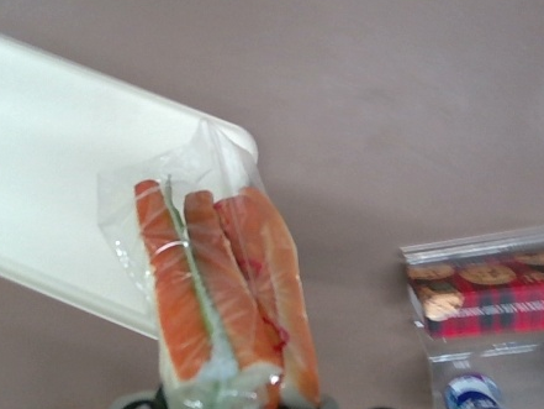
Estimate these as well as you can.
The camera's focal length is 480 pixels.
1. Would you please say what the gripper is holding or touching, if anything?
It appears to be holding a sandwich wrapped in clear plastic.
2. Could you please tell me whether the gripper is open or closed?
The gripper looks at least partly open, with its dark tips apart at the bottom edge.
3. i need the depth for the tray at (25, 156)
549 mm.
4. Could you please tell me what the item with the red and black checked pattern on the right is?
It appears to be a package of cookies, as there are cookies pictured on it.
